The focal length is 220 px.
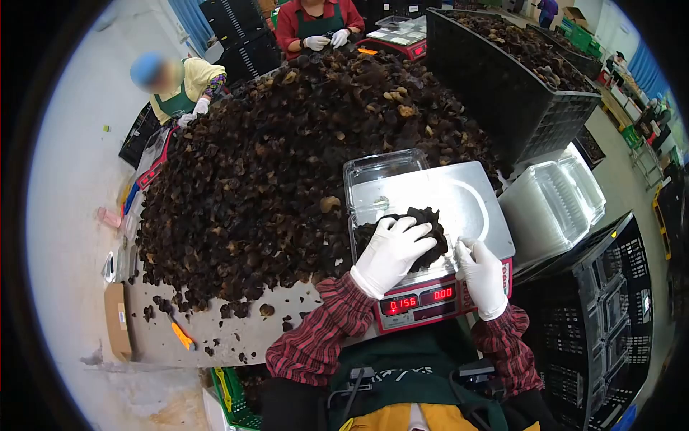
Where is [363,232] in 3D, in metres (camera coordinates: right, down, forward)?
(-0.001, 0.010, 0.369)

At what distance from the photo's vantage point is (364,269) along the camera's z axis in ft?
1.00

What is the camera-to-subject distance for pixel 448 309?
0.40 meters

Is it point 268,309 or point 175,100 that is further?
point 175,100

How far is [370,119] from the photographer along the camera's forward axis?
0.47m

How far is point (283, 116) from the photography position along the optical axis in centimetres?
47.6

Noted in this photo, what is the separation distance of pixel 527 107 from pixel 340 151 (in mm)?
498

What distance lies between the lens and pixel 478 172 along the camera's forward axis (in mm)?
424

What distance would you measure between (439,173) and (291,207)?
0.36m

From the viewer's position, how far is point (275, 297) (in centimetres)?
50.8

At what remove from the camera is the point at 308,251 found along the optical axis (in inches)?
19.66

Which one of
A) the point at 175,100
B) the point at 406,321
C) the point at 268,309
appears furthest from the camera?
the point at 175,100

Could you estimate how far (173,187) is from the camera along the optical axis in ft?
1.52

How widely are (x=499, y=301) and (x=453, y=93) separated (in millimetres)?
638

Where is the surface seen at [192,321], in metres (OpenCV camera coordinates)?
(-0.557, 0.308, 0.504)

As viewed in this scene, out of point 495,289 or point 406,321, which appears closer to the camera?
point 495,289

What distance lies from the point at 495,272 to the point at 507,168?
408 mm

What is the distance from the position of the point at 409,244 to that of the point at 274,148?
0.42 m

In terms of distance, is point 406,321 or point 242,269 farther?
point 242,269

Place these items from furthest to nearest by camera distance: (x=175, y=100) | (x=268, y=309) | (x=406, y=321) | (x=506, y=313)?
(x=175, y=100) > (x=268, y=309) > (x=406, y=321) > (x=506, y=313)

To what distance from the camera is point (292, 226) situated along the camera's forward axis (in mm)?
527

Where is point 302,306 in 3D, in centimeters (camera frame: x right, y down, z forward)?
(-14.6, 18.9, 48.4)

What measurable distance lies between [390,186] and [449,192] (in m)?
0.12
